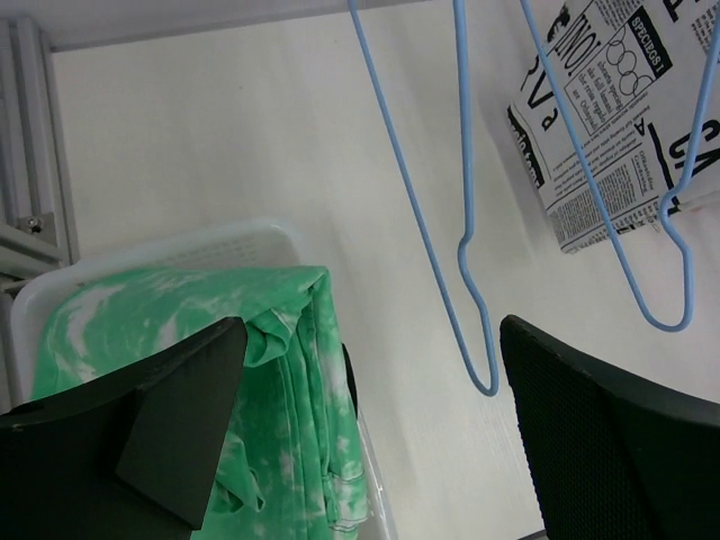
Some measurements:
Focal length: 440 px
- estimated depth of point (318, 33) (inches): 23.6
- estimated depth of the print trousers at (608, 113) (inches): 17.1
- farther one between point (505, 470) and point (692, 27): point (505, 470)
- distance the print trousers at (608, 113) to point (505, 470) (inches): 15.9
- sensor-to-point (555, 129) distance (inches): 20.2
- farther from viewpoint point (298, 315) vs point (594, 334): point (594, 334)
